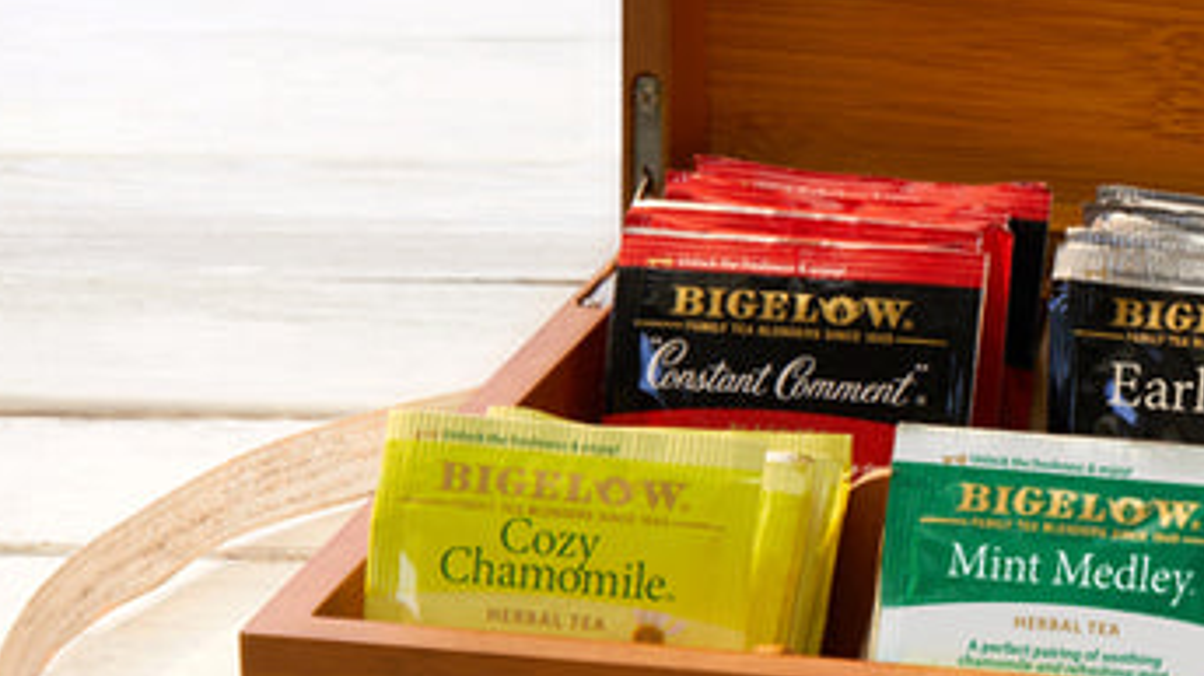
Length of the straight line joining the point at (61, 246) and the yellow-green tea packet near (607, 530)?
I'd say 33.2cm.

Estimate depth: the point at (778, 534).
Approximately 112.6cm.

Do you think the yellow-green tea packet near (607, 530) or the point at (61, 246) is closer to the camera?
The yellow-green tea packet near (607, 530) is nearer.

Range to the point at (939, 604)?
Its depth is about 111.7cm.

